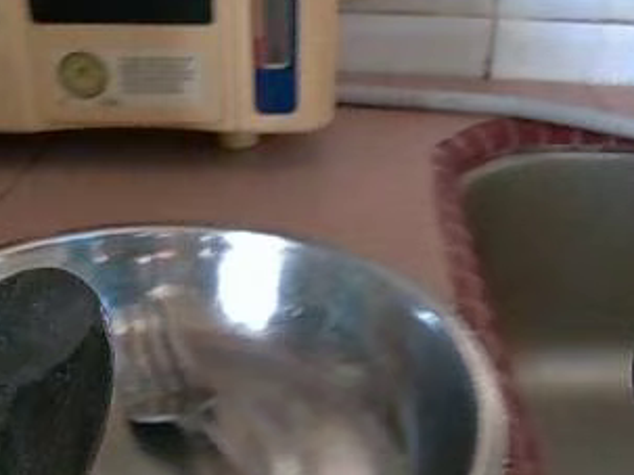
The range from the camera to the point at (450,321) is twenty-two centimetres.
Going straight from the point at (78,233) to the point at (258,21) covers thirteen centimetres.
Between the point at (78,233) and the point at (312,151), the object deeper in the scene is the point at (312,151).
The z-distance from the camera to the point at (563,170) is forty-four centimetres.
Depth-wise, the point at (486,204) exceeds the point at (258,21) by nine centimetres.
